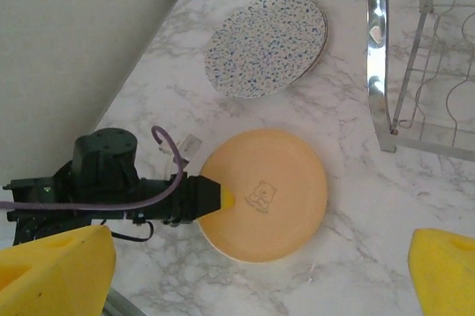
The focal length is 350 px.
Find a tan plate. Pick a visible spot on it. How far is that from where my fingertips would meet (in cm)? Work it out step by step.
Where the fingertips would meet: at (261, 244), depth ≈ 9.3 cm
Tan plate: at (274, 174), depth ≈ 54.1 cm
Ahead = object depth − fingertip depth = 54.1 − 9.3 = 44.8 cm
Right of the fingertips ≈ 2.2 cm
Down from the fingertips ≈ 6.3 cm
Distance = √(ahead² + right² + down²) = √(44.8² + 2.2² + 6.3²) = 45.3 cm
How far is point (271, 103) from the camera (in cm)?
62.2
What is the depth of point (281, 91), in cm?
62.6
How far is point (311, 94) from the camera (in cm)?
59.8
